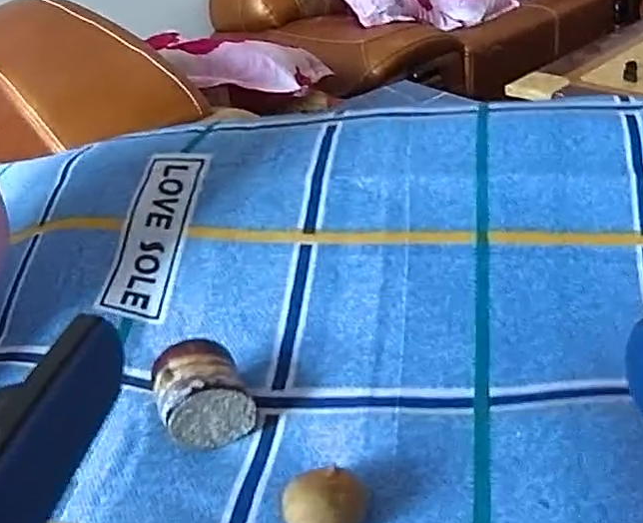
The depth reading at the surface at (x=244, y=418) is 21.7 centimetres.
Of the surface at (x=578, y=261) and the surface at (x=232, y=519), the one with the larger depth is the surface at (x=578, y=261).
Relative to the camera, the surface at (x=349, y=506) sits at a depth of 17.8 centimetres.
